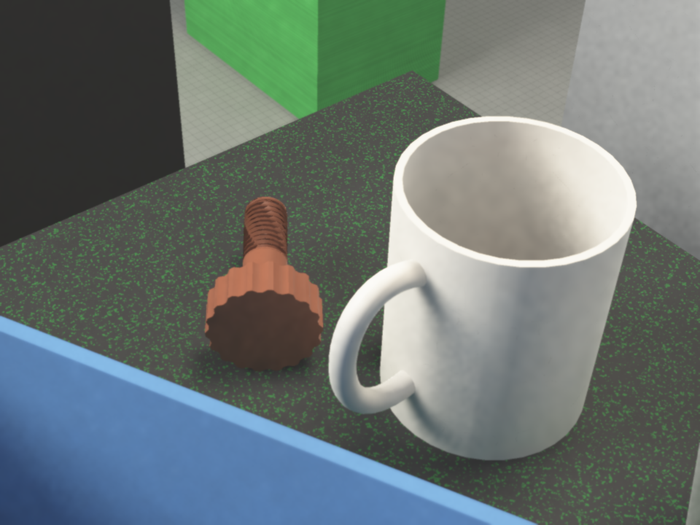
Q1. How much depth separates point (177, 337) from point (171, 87)? No need to be exact.
A1. Point (171, 87) sits deeper in the scene than point (177, 337), by 0.45 m.

Q2. Please estimate how far point (171, 87) lies from the bolt at (264, 299). No need to be exact.
A2. Going straight from point (171, 87) to the bolt at (264, 299) covers 0.53 m.

Q3. The bolt at (264, 299): how much farther than point (255, 464)? No need to be exact.
A3. Relative to point (255, 464), the bolt at (264, 299) is further back by 0.14 m.

Q4. From this vantage point, how far off is the mug at (483, 316)? No need to be exact.
A4. The range from the camera to the mug at (483, 316) is 0.37 m.

Q5. Find out if point (217, 418) is farther than 0.4 m from the camera
A5. No.

Q6. Check whether point (491, 79) lies at a greater depth than point (347, 359).
A6. Yes.

